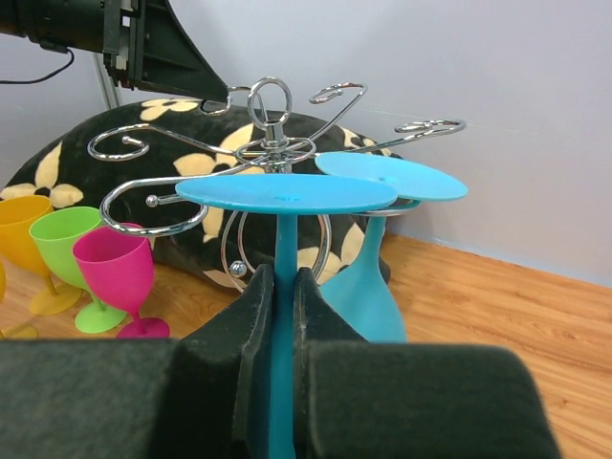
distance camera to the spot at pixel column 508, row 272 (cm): 66.2
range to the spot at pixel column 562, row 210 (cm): 61.4
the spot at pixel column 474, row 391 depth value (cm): 3.1
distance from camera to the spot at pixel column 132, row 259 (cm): 42.4
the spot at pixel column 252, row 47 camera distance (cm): 72.8
